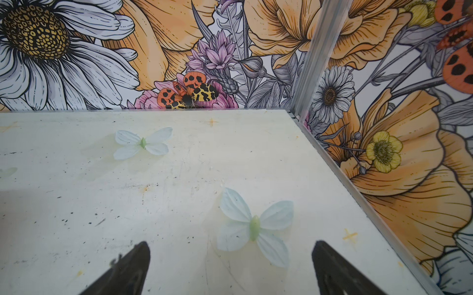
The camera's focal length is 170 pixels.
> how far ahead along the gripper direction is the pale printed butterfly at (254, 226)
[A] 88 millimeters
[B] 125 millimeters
A
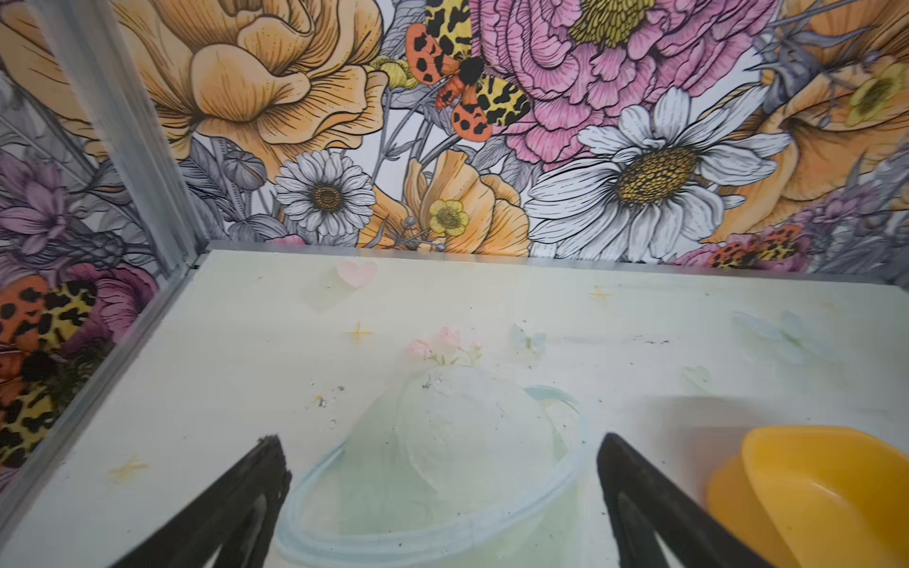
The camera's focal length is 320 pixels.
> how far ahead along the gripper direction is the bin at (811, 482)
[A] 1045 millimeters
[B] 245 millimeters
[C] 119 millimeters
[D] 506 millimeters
C
